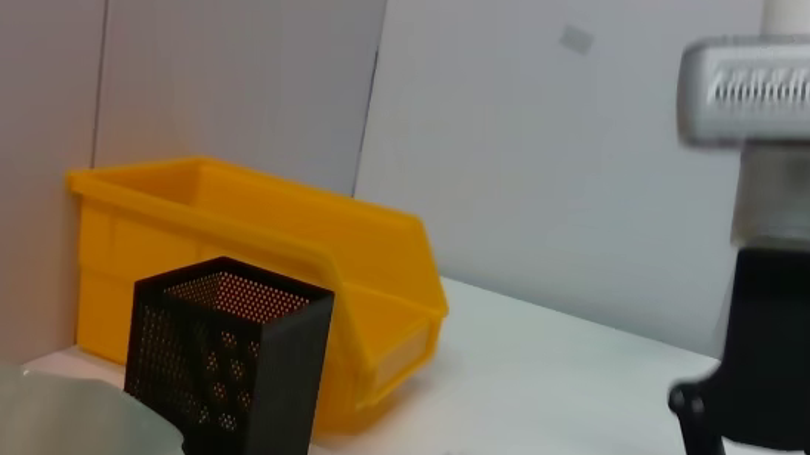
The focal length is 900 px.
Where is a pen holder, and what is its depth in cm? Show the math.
Pixel: (228, 333)
Edges: (125, 376), (313, 408)
Size in the image = √((313 − 125)² + (408 − 376)²) = 191 px
Real size ≈ 9.6 cm
Distance from the camera = focal length × real size / size in the image = 900 × 9.6 / 191 = 45.2 cm
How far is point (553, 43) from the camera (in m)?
0.89
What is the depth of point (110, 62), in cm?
56.3
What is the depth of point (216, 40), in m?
0.66
